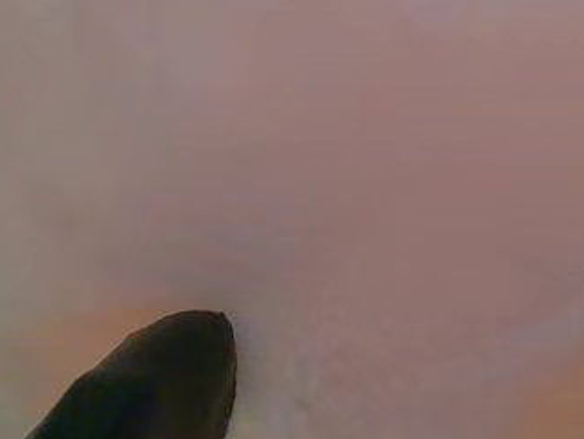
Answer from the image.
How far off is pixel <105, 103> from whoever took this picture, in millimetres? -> 123
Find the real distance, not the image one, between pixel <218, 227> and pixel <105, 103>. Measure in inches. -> 1.1
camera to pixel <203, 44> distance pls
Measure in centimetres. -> 12.2
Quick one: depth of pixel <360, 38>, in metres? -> 0.119
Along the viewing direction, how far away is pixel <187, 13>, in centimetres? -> 12.4
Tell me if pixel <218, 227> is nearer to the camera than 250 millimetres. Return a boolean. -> True
